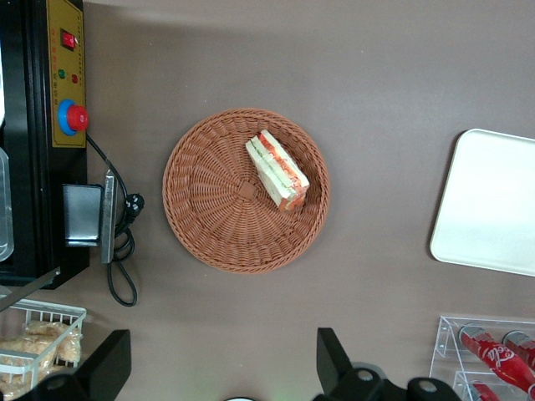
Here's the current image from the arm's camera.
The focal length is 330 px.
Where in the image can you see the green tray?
This photo doesn't show any green tray.
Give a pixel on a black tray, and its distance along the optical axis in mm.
I don't see a black tray.
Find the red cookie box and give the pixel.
I don't see the red cookie box anywhere in the frame.
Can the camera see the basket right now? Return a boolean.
True
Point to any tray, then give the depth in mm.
(494, 209), 639 mm
